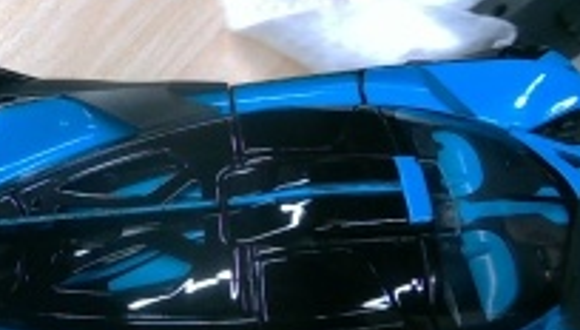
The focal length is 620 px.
What's the distance to the surface at 280,220 from the camera position, in cm? Answer: 10 cm.
How much is the distance from the surface at 382,12 to the surface at 308,220, in cm? Answer: 6 cm.
How far back from the lens is the surface at 35,305, in cm? Answer: 9 cm.
Tell me: the surface at 382,12 or the surface at 308,220, which is nearer the camera? Answer: The surface at 308,220.
Report the depth value at the surface at 419,143. Measure in cm. Answer: 10 cm.
If you stretched a string from the surface at 419,143 straight to the surface at 336,257, how long would it be, in cm? Answer: 2 cm.
hey which is further back, the surface at 211,78 or the surface at 336,257 Answer: The surface at 211,78.
what's the real distance the surface at 35,305 to the surface at 280,220
Measure in cm. Answer: 4 cm.
